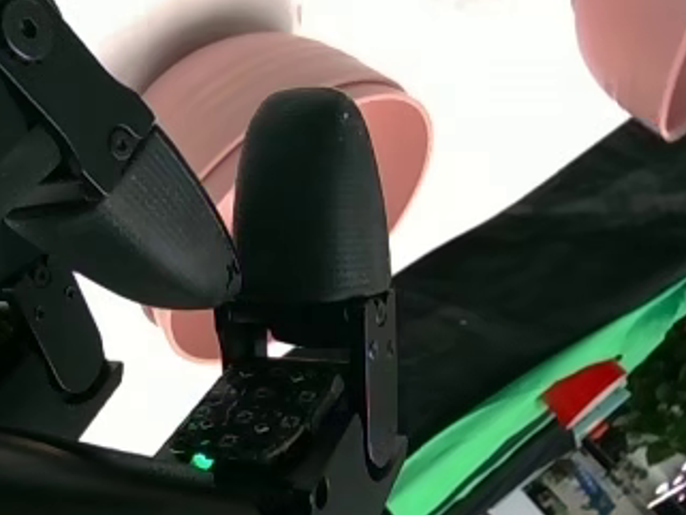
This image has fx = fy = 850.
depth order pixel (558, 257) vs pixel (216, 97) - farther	Pixel (558, 257).
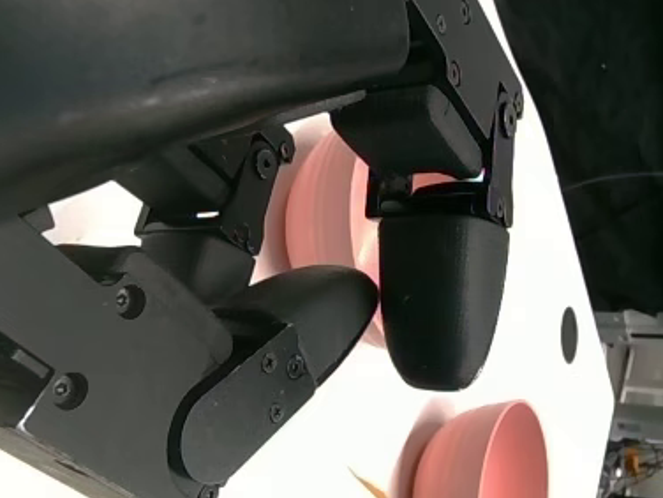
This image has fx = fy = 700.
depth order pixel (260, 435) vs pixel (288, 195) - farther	Pixel (288, 195).
